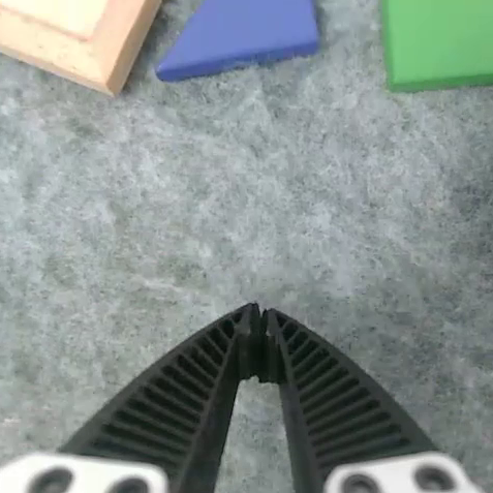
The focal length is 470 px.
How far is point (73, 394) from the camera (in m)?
0.133
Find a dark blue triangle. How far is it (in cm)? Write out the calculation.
Pixel: (244, 34)
Opposite edges: (176, 41), (316, 16)
Size in the image = √((316 - 176)² + (41 - 16)²) = 142 px
Actual size ≈ 4.1 cm
Distance from the camera = focal length · actual size / size in the image = 470 · 4.1 / 142 = 13.6 cm
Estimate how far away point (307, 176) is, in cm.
14.0
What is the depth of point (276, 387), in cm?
13.5
